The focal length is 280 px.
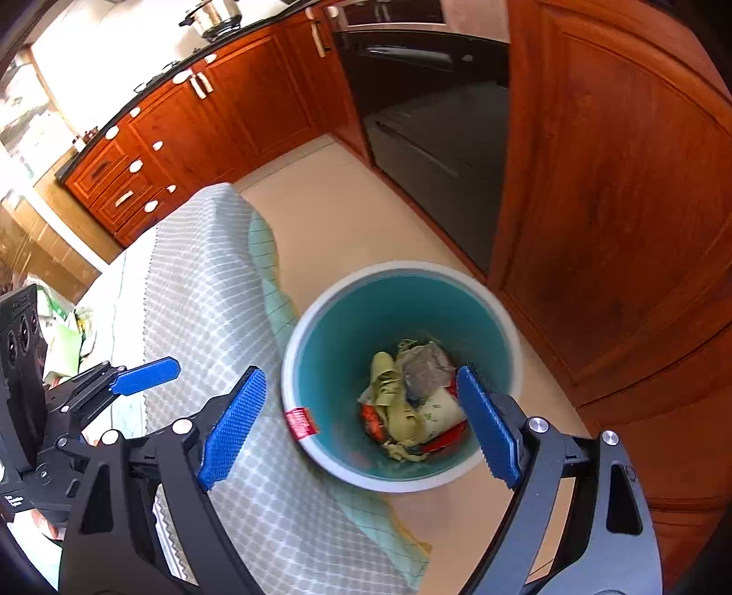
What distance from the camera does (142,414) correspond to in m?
0.227

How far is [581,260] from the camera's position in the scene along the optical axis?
302 millimetres

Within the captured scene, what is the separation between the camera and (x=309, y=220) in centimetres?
103.9

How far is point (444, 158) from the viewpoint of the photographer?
51.2 centimetres

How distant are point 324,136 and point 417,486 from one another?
1.458 m

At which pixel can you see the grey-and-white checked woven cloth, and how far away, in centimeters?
[206,284], 29.2 centimeters

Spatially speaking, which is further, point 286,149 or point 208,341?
point 286,149

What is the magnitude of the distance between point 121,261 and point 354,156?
105.9 centimetres

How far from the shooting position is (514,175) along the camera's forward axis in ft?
1.125

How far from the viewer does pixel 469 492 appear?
49.5cm

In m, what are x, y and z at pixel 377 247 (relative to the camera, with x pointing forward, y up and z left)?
(0.895, 0.154, -0.050)

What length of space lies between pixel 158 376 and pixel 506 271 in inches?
23.11

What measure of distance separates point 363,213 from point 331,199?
17.1 centimetres

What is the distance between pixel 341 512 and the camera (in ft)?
0.717

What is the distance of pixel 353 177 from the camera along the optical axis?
110.2cm

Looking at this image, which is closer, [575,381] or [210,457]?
[210,457]

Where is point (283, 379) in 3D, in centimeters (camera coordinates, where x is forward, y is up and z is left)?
(27.0, -8.5, 7.9)

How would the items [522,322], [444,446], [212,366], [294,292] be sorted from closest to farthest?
[212,366], [444,446], [522,322], [294,292]
